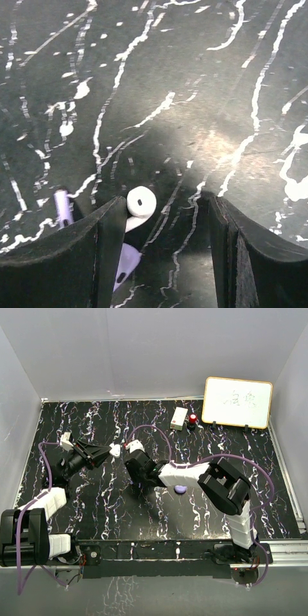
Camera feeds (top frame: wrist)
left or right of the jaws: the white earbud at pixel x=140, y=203 left
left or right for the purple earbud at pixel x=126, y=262 left
